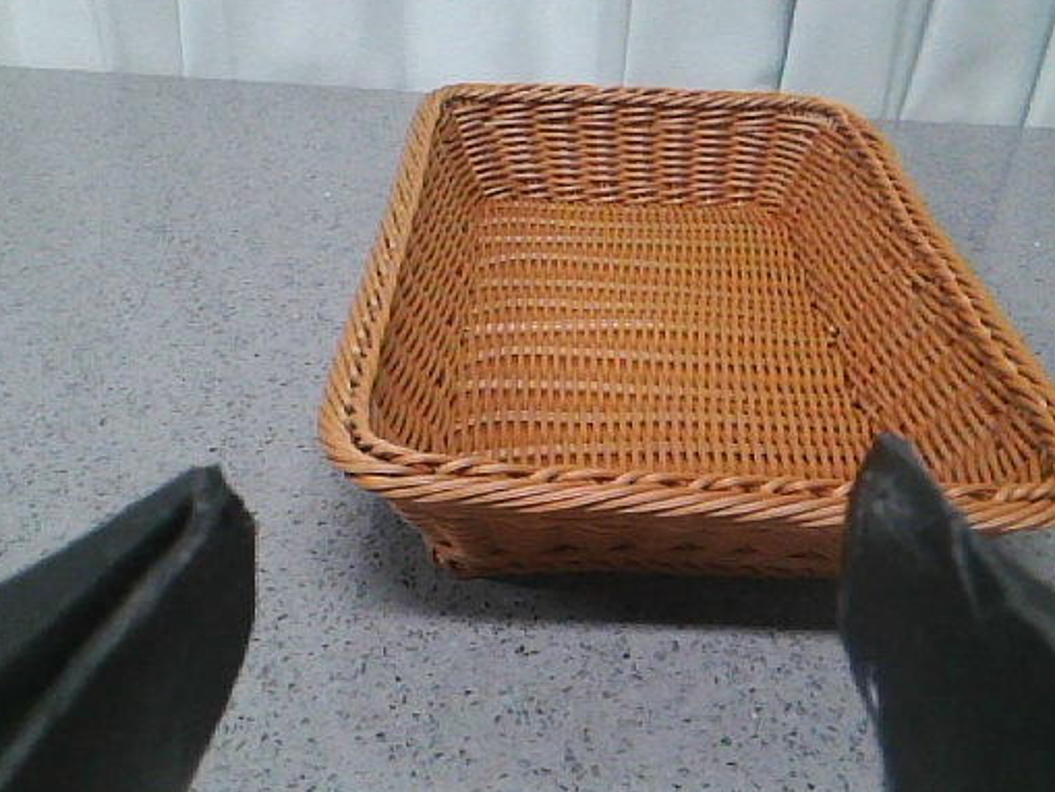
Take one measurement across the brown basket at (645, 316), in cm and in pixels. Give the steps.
Physical size: about 24.1 cm
Opposite edges: (347, 329), (1008, 329)
Size in the image = 1008 - 347 = 661 px
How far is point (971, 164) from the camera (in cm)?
68.9
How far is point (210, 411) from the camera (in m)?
0.414
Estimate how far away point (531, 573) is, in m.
0.348
